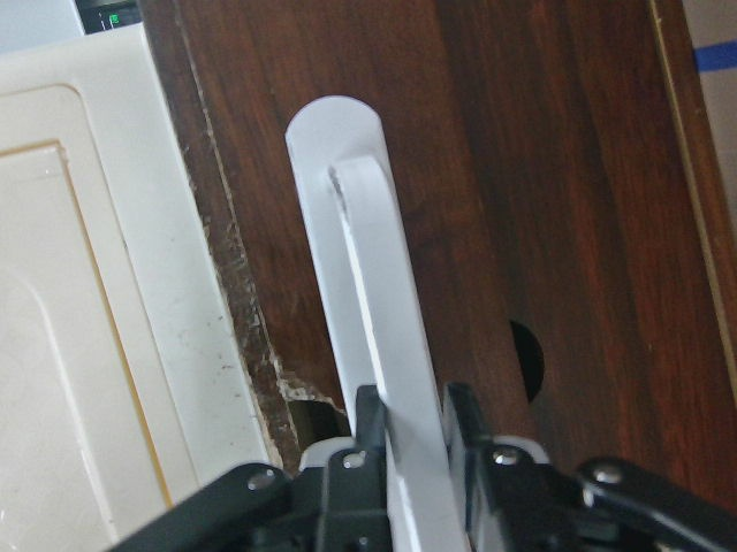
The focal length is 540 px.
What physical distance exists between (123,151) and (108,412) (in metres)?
0.09

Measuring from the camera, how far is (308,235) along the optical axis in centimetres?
16.4

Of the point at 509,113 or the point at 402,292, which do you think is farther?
the point at 509,113

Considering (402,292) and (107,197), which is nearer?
(402,292)

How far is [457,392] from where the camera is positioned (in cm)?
14.4

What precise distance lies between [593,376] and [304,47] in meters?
0.16

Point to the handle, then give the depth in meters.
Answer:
[369, 277], 0.138 meters

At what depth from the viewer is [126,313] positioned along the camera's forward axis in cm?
19.4

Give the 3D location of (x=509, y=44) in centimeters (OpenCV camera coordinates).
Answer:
(5.1, -8.8, 20.7)

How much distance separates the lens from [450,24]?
20.3 cm

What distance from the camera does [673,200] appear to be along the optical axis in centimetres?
21.8

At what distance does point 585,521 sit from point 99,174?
18.4 cm

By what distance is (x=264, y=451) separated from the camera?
202 mm

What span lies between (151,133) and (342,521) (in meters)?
0.16

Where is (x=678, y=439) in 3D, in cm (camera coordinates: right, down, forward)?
(12.4, 6.9, 22.2)

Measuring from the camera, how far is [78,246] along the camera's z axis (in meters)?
0.19

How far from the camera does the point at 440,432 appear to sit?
141 millimetres

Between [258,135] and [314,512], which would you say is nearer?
[314,512]
